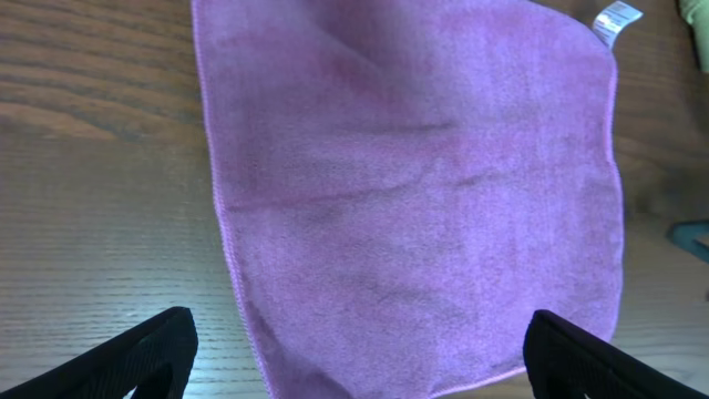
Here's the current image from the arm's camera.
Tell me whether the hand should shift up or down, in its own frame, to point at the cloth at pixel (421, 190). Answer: Down
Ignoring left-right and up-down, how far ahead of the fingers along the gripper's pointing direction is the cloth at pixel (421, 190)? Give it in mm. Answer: 163 millimeters
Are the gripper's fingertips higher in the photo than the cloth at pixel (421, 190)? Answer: No
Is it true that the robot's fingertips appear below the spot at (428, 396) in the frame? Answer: No
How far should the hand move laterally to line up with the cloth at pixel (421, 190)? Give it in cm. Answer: Right 4.6 centimeters
